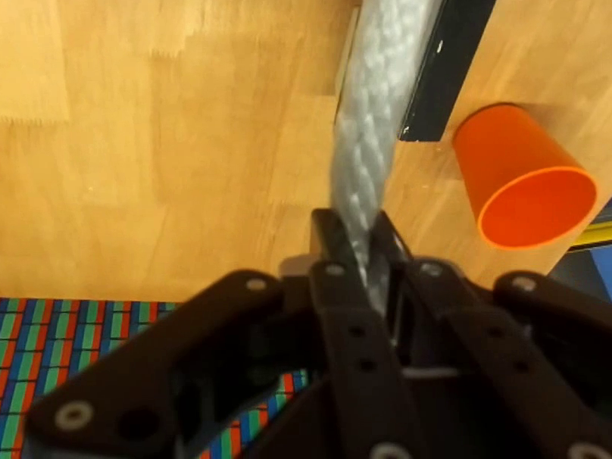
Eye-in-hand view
**Please estimate the real-world length of the orange cup, taking its longest visible dimension. [inches] No need to be exact.**
It's about 4in long.

